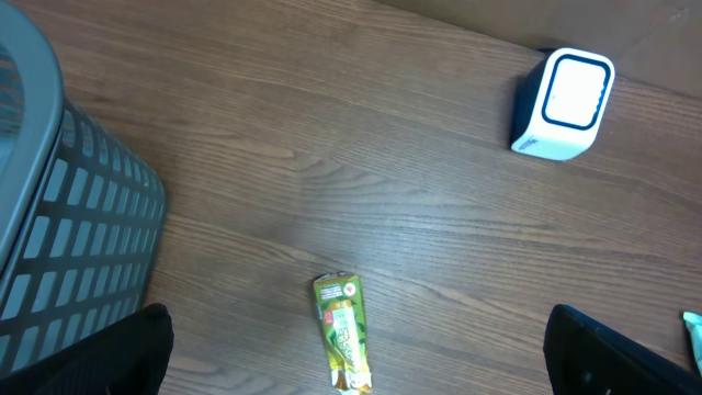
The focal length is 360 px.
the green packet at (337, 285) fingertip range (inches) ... 13.0
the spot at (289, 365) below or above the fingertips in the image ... below
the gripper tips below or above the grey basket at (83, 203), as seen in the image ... below
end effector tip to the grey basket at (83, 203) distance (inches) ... 9.9
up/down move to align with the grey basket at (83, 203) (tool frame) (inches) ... 1.7 down
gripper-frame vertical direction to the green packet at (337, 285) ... down
